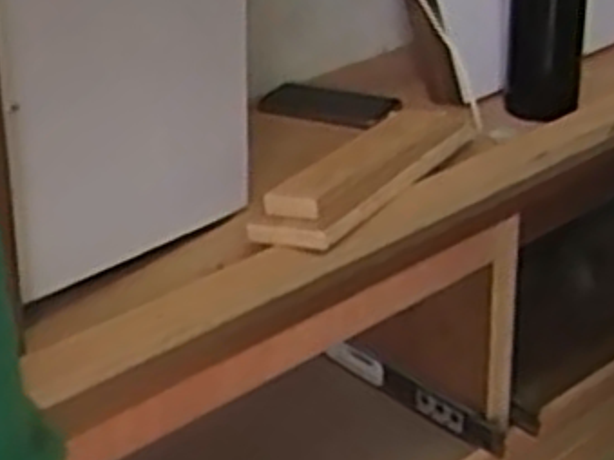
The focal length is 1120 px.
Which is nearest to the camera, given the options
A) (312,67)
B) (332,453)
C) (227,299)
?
(227,299)

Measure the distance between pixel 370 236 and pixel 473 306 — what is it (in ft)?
0.727

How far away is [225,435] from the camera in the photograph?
133.3 cm

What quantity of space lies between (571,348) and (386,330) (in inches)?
13.17

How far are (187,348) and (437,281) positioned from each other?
0.270 meters

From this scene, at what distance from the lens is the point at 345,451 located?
1.302 meters

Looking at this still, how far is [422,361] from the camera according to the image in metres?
1.326

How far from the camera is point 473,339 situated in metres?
1.251

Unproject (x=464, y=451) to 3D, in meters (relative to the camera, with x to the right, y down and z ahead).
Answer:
(0.178, 0.251, 1.271)

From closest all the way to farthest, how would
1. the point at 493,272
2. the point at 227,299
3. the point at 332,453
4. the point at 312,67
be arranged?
the point at 227,299 < the point at 493,272 < the point at 332,453 < the point at 312,67

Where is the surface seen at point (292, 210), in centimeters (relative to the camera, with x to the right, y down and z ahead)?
(-1.3, -1.8, 103.3)

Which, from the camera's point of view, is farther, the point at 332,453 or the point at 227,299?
the point at 332,453

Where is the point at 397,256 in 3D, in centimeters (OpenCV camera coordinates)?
(8.5, 2.5, 105.3)

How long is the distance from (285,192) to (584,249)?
2.036 feet

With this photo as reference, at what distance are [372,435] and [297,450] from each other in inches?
3.48

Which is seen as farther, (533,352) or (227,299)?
(533,352)

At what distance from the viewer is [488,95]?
139.7 centimetres

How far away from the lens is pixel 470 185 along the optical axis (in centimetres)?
114.8

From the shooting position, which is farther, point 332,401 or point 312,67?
point 312,67

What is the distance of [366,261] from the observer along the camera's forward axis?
1042 mm

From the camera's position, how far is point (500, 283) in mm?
1196

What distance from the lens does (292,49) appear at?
1576 millimetres

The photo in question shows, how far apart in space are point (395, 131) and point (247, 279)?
301 mm
